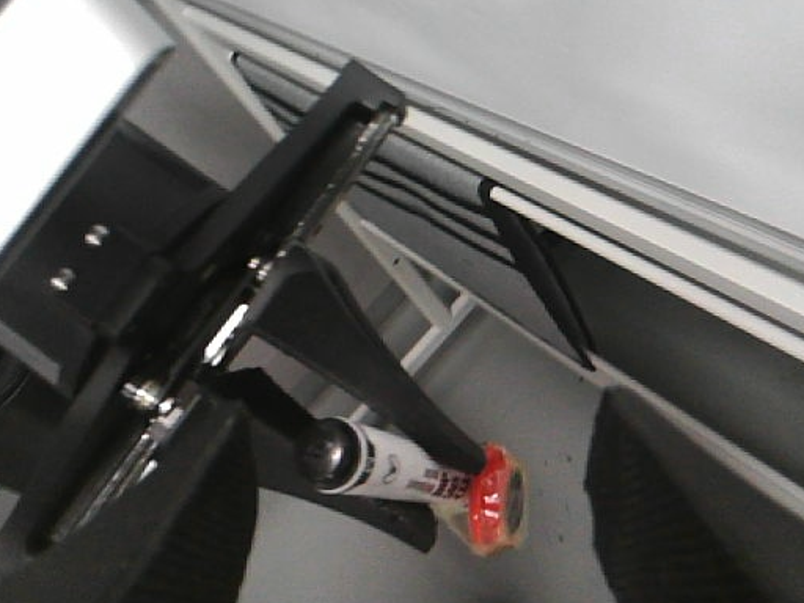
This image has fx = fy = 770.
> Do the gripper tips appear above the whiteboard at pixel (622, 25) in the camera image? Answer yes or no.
No.
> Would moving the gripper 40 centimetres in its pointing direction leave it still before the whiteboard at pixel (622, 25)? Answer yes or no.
No.
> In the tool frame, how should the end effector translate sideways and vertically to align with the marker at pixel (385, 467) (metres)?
Shift 0.009 metres left and 0.037 metres down.
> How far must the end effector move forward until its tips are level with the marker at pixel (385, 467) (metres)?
Something like 0.045 metres.
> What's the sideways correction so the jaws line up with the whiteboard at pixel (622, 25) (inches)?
For the whiteboard at pixel (622, 25): 2.9 inches right.
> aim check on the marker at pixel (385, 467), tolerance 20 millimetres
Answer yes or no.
No.
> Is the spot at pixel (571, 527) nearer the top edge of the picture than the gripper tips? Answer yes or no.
No.
